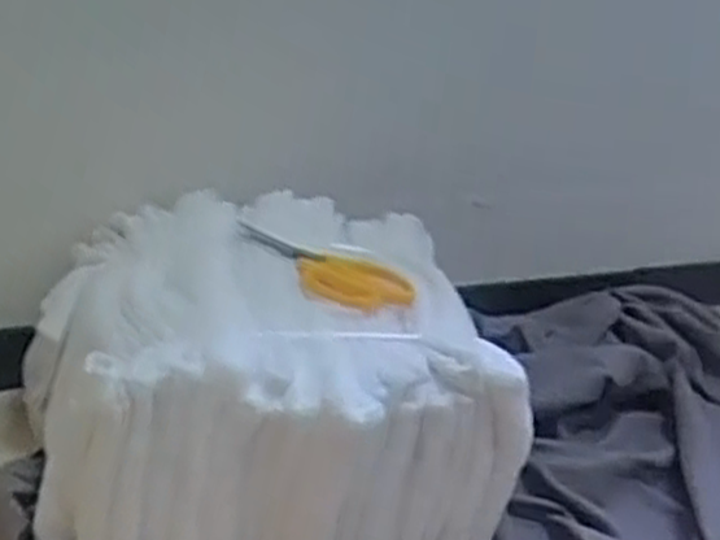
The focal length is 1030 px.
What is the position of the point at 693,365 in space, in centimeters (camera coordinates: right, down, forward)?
(35.8, 10.2, 111.3)

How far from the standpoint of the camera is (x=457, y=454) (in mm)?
682

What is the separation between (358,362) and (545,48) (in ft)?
0.77

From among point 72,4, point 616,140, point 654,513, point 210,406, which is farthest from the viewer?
point 72,4

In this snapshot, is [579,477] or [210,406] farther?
[579,477]

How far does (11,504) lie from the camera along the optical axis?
2.409 ft

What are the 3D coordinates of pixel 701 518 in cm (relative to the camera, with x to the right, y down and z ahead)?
(29.5, 21.5, 89.6)

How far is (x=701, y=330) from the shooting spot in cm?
113.7

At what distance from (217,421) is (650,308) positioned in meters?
0.64

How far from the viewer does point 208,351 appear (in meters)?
0.66

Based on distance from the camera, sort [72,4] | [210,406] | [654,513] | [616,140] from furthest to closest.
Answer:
1. [72,4]
2. [616,140]
3. [654,513]
4. [210,406]

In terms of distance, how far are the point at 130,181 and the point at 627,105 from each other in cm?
68.9

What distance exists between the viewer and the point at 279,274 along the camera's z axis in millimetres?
783

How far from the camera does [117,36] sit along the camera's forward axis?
3.561 ft

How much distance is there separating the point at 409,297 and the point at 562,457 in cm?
24.7

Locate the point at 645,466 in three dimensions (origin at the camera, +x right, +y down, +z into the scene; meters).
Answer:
(0.250, 0.172, 0.907)

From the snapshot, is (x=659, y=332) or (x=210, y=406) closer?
(x=210, y=406)

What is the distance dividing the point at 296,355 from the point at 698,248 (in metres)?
0.77

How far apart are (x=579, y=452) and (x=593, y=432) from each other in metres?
0.10

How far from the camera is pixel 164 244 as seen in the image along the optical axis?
0.83 m

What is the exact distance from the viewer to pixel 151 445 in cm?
65.8

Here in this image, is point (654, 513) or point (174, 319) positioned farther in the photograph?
point (654, 513)

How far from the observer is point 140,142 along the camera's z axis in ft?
4.05
